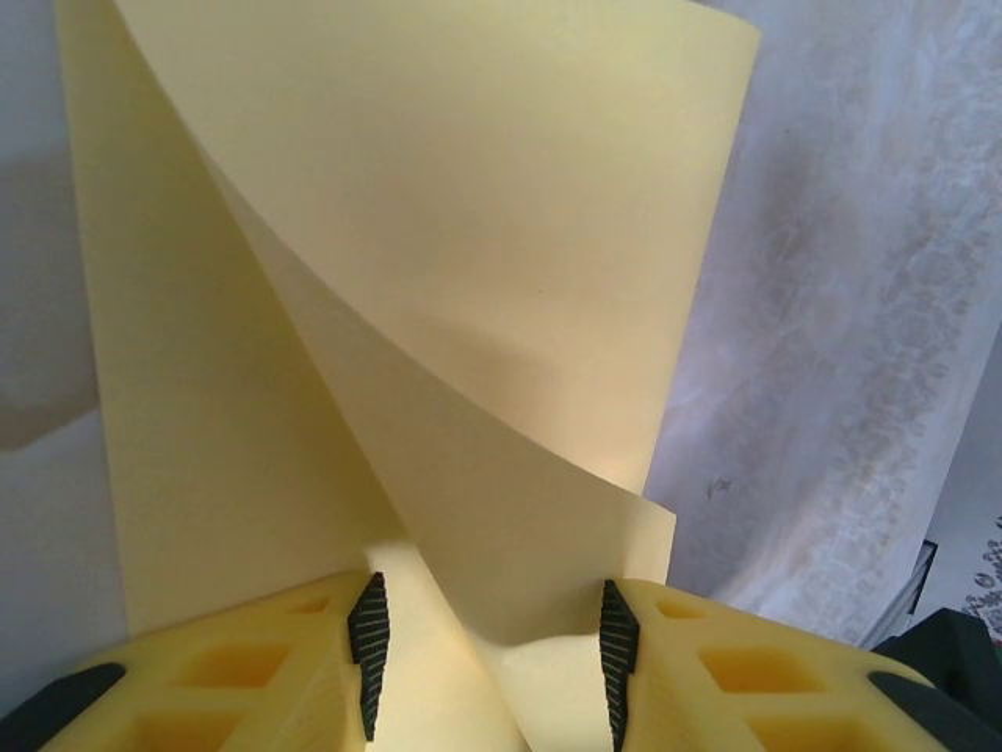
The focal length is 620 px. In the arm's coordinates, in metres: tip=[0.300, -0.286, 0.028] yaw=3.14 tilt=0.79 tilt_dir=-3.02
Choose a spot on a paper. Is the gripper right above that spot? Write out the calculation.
Paper: pixel (467, 188)
Spot straight below the gripper: (461, 582)
Gap right in the image ≈ 0.006 m
Gap up in the image ≈ 0.060 m
Image right, in the arm's axes = (cos(yaw), sin(yaw)) = (cos(3.14), sin(3.14)) = (-1.000, 0.002)
Image up, in the arm's axes = (-sin(yaw), cos(yaw)) = (-0.002, -1.000)
Move = gap right × image right + gap up × image up = 0.006 × (-1.000, 0.002) + 0.060 × (-0.002, -1.000) = (-0.006, -0.060) m
Target = tip + move = (0.300, -0.286) + (-0.006, -0.060) = (0.294, -0.346) m
Distance to move = √((-0.006)² + (-0.060)²) = 0.060 m
Lined up (within 0.02 m)? 0.060 ≥ 0.02, so no
